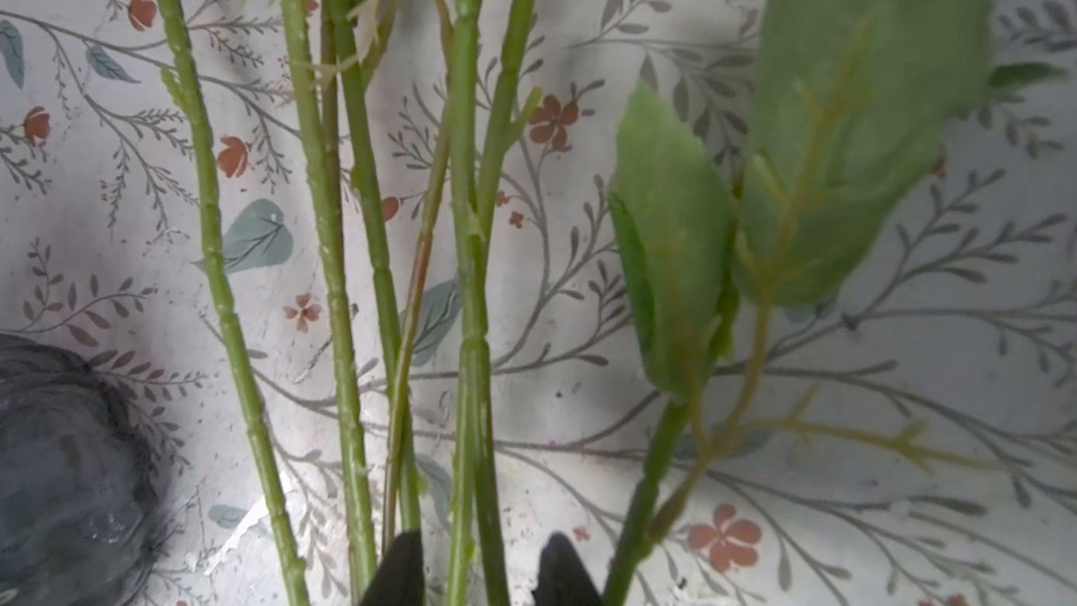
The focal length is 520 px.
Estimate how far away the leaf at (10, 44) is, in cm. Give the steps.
Real size ≈ 2.3 cm
Edges: (2, 20), (23, 83)
Apparent size = √((23 − 2)² + (83 − 20)²) = 66 px
Distance = focal length × real size ÷ apparent size = 520 × 2.3 ÷ 66 = 18.1 cm
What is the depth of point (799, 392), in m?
0.12
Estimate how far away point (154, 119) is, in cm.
16.4
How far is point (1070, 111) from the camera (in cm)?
11.1
